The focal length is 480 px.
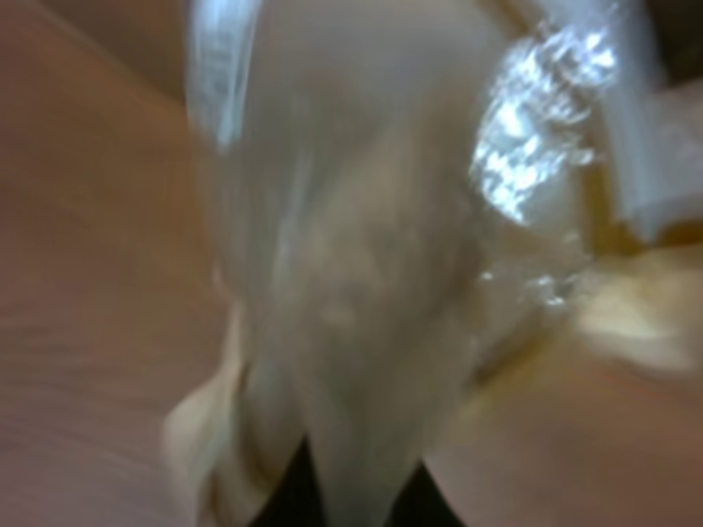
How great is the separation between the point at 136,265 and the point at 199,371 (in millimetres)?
109

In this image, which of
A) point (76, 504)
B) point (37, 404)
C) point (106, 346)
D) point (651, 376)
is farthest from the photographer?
point (651, 376)

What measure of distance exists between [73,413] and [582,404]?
0.414 metres

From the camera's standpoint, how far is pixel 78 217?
422 mm

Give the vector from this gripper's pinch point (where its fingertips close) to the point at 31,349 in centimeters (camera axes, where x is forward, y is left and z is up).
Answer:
(26.4, 24.0, -2.9)

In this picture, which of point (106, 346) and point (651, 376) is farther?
point (651, 376)

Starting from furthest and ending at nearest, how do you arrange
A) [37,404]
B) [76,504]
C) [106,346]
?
[106,346]
[37,404]
[76,504]

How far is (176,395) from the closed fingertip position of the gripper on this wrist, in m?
0.308

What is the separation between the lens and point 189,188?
46.2 cm

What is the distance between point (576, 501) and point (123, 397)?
1.210 feet

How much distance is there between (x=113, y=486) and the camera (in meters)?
0.326

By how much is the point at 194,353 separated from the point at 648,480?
40.4 centimetres

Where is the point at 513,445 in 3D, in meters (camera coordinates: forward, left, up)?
(0.397, -0.138, -0.155)

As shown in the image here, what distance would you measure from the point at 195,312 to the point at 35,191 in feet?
0.601

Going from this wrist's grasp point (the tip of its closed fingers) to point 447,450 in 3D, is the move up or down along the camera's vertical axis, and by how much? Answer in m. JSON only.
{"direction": "down", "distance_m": 0.118}

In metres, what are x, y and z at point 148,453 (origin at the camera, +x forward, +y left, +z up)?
(0.340, 0.143, -0.134)

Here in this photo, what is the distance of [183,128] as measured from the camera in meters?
0.497

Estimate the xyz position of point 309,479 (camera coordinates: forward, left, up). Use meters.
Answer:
(0.066, 0.006, -0.030)

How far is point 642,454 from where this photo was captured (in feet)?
1.351

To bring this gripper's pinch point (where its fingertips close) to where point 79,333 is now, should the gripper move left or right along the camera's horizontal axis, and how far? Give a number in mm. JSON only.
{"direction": "left", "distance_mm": 212}

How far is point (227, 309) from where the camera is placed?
407 millimetres

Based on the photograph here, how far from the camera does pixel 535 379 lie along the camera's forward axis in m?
0.425

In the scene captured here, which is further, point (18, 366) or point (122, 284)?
point (122, 284)

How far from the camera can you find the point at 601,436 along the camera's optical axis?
16.20 inches

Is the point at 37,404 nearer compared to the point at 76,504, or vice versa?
the point at 76,504

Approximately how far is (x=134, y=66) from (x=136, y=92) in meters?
0.042

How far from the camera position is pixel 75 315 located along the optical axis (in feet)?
1.241
